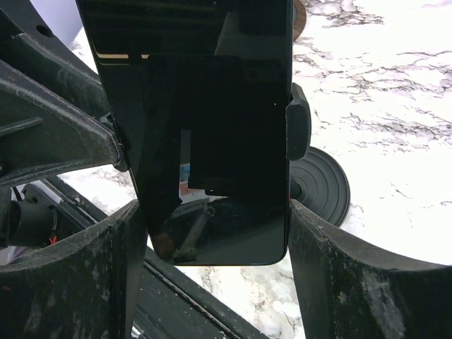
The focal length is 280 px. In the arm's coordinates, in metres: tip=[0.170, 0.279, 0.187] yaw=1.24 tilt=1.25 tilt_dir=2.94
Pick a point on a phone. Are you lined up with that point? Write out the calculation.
Phone: at (195, 72)
Spot straight below the gripper: (217, 207)
Offset right in the picture ≈ 0.022 m, ignoring height (the point only appears left of the landing spot because of the viewpoint)
Offset up in the picture ≈ 0.032 m
Picture right, in the arm's axes = (cos(yaw), sin(yaw)) = (cos(1.24), sin(1.24)) = (0.325, 0.946)
Picture up, in the arm's axes = (-sin(yaw), cos(yaw)) = (-0.946, 0.325)
Move = offset right × picture right + offset up × picture up = 0.022 × (0.325, 0.946) + 0.032 × (-0.946, 0.325) = (-0.023, 0.031) m
Goal = tip + move = (0.170, 0.279) + (-0.023, 0.031) = (0.147, 0.310) m
Distance to move = √((-0.023)² + 0.031²) = 0.039 m
Lined up (within 0.02 m)? 0.039 ≥ 0.02, so no
